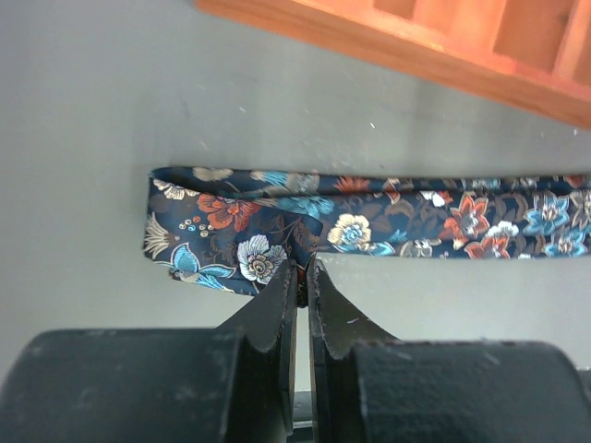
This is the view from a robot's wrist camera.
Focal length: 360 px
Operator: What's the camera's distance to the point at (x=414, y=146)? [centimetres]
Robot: It's about 21.8 cm away.
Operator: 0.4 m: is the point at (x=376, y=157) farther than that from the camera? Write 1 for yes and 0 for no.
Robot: 0
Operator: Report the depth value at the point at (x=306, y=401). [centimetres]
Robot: About 24.0 cm from the camera.
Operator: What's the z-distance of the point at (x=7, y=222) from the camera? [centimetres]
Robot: Roughly 16.6 cm from the viewpoint.
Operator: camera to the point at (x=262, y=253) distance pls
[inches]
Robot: About 6.0 in.
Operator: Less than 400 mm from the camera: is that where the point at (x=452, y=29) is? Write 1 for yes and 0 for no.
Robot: 1
